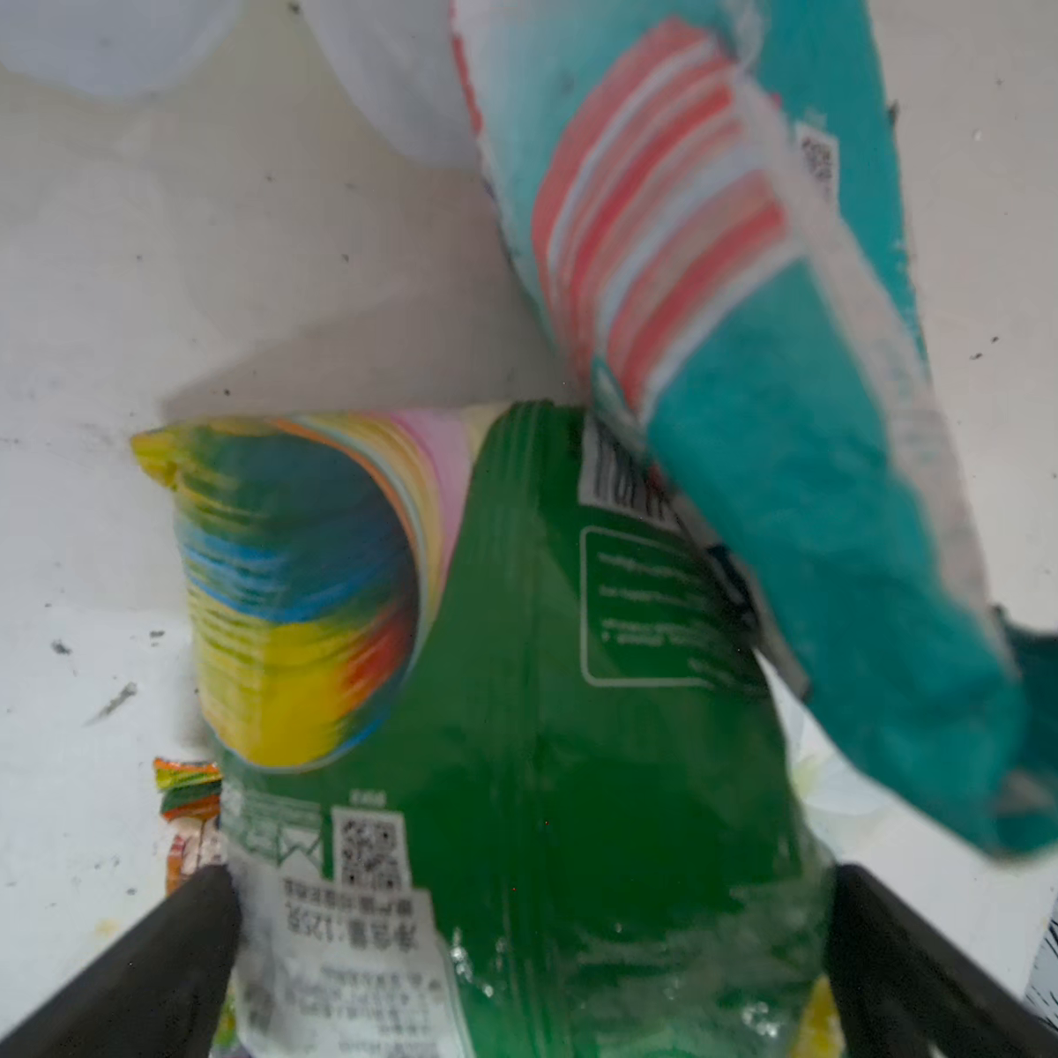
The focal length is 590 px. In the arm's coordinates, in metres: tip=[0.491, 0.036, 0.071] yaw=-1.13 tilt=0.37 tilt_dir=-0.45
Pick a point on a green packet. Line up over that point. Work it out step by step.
Green packet: pixel (525, 857)
Where the gripper would land: (521, 900)
Gap right in the picture ≈ -0.005 m
Gap up in the picture ≈ 0.020 m
Picture right, in the arm's axes = (cos(yaw), sin(yaw)) = (cos(-1.13), sin(-1.13)) = (0.427, -0.904)
Picture up, in the arm's axes = (-sin(yaw), cos(yaw)) = (0.904, 0.427)
Move = gap right · picture right + gap up · picture up = -0.005 · (0.427, -0.904) + 0.020 · (0.904, 0.427) = (0.016, 0.013) m
New position = tip + move = (0.491, 0.036) + (0.016, 0.013) = (0.507, 0.049) m
Length of the move = √(0.016² + 0.013²) = 0.021 m
Already lined up (within 0.02 m)? 0.021 ≥ 0.02, so no
